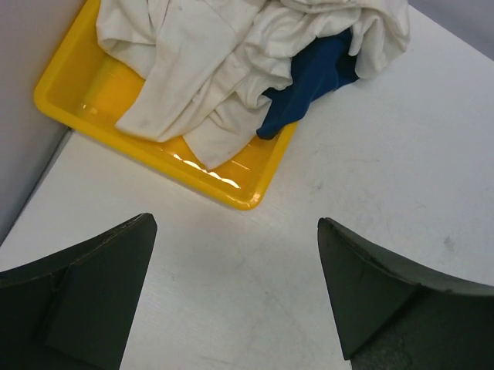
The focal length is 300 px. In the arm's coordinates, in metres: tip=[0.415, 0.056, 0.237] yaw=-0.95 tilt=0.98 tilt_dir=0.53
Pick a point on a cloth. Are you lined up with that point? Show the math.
Cloth: at (323, 67)
Going straight down, the gripper lands at: (219, 219)
Offset right in the picture ≈ 0.104 m
Offset up in the picture ≈ 0.162 m
Picture right, in the arm's axes = (cos(yaw), sin(yaw)) = (cos(-0.95), sin(-0.95)) = (0.582, -0.813)
Picture up, in the arm's axes = (-sin(yaw), cos(yaw)) = (0.813, 0.582)
Move = offset right · picture right + offset up · picture up = 0.104 · (0.582, -0.813) + 0.162 · (0.813, 0.582) = (0.192, 0.010) m
Goal = tip + move = (0.415, 0.056) + (0.192, 0.010) = (0.607, 0.066) m
Distance to move = √(0.192² + 0.010²) = 0.192 m
Lined up (within 0.02 m)? 0.192 ≥ 0.02, so no
